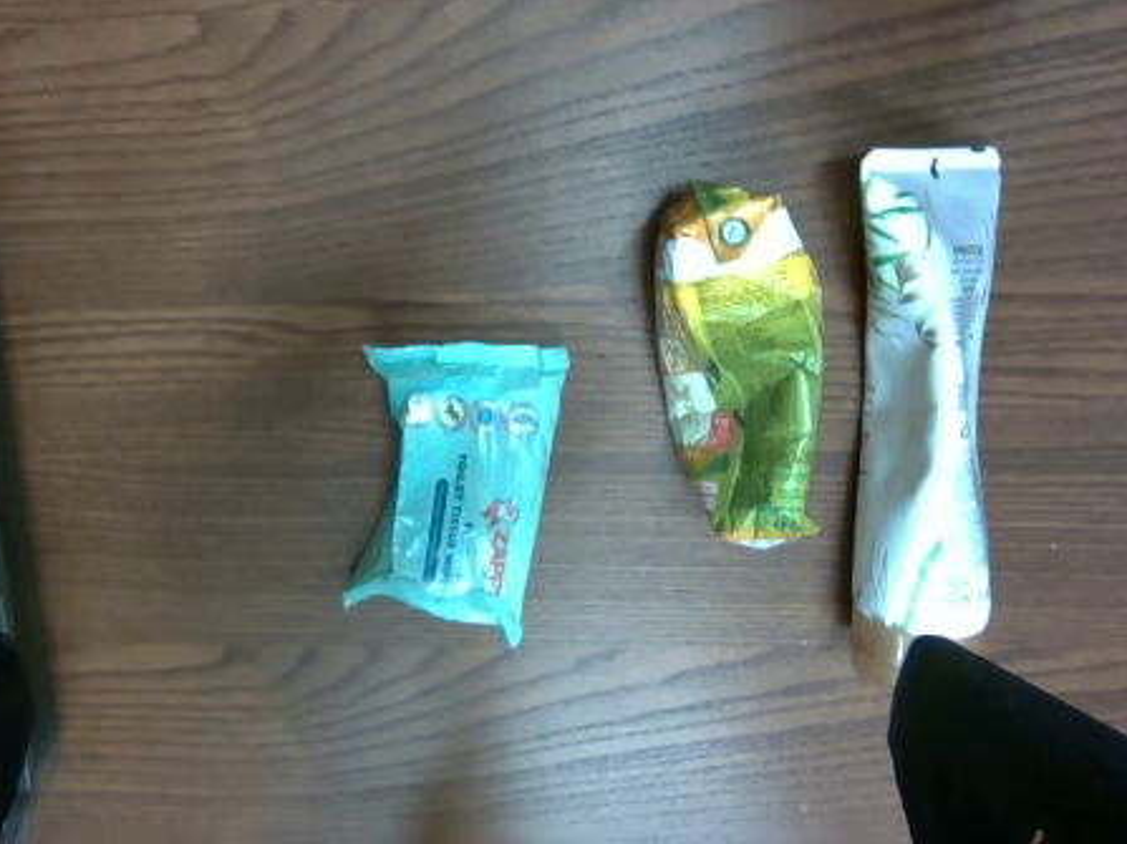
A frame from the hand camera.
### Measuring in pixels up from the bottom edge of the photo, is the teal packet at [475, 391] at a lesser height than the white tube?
no

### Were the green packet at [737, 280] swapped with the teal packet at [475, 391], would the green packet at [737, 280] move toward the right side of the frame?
no

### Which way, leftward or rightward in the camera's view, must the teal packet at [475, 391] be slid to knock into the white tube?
rightward

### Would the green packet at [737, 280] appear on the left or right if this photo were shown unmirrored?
right

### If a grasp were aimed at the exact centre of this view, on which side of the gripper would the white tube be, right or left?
right

